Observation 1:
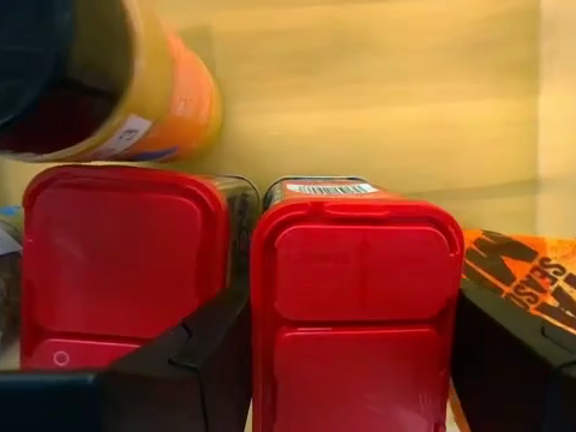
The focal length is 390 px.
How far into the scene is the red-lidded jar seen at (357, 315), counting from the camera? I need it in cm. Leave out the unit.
7.8
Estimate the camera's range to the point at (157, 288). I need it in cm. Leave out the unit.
9.0
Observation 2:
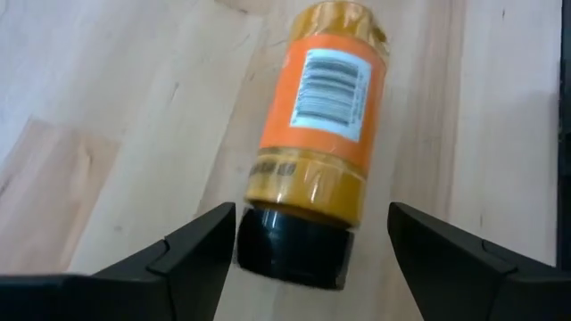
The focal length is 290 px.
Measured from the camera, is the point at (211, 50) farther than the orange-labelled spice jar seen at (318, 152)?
yes
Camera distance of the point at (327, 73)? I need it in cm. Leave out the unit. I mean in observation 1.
16.3
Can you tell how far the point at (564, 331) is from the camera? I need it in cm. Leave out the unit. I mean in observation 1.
6.7
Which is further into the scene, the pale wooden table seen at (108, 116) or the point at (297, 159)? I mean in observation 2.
pale wooden table seen at (108, 116)
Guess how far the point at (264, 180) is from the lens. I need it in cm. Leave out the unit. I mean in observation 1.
16.8
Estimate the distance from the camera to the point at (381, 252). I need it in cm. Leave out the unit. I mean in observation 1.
7.6
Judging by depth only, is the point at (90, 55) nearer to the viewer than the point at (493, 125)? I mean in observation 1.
yes
